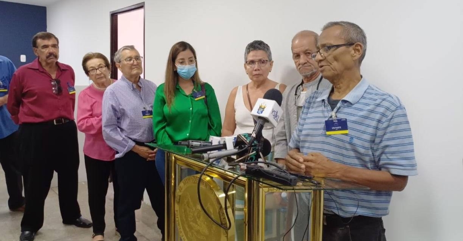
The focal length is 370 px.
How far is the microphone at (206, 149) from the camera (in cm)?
137.6
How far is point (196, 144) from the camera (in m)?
1.566
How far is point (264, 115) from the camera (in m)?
1.331
